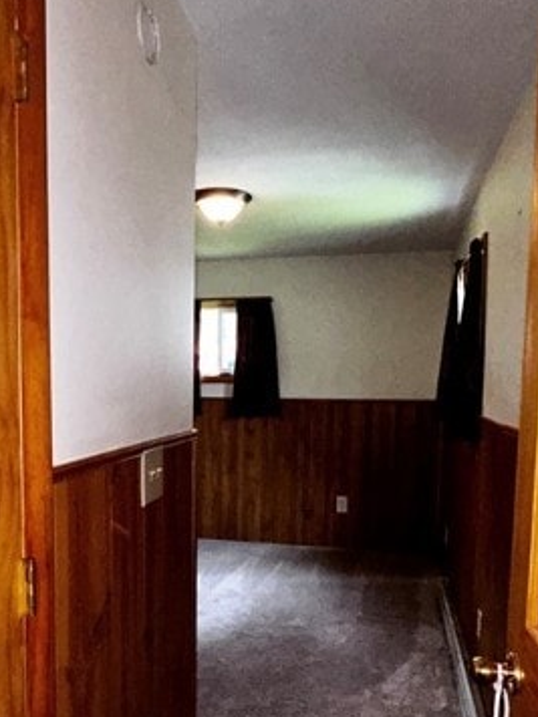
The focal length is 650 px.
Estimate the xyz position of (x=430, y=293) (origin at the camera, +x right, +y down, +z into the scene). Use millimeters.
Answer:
(1294, -489, 5471)

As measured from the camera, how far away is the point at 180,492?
186 centimetres

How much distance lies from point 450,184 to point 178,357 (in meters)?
2.32

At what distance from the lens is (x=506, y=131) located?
2.89 m

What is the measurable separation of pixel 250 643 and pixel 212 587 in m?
1.01

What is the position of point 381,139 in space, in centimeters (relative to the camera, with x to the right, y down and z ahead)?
(48, -92, 298)

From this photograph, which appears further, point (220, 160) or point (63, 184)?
point (220, 160)

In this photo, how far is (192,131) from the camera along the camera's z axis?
2.00 m

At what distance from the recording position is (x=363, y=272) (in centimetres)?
561

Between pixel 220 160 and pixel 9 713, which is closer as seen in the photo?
pixel 9 713

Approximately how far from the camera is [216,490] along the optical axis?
5.65 metres

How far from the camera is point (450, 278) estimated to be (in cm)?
548

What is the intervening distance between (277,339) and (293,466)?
3.66ft

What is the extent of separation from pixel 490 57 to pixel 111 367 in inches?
66.8

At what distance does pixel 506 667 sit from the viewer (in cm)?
113

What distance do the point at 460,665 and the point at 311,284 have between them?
345cm

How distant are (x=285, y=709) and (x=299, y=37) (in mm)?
2573

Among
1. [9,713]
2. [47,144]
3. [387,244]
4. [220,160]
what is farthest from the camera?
[387,244]

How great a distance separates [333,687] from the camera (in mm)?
2908

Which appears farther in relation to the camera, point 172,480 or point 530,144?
point 530,144

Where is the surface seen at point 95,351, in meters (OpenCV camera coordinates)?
(-0.36, -0.01, 1.31)

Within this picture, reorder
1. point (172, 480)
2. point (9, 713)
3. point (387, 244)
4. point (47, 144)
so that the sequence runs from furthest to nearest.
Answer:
point (387, 244) → point (172, 480) → point (47, 144) → point (9, 713)

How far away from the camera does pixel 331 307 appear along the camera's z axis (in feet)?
18.5
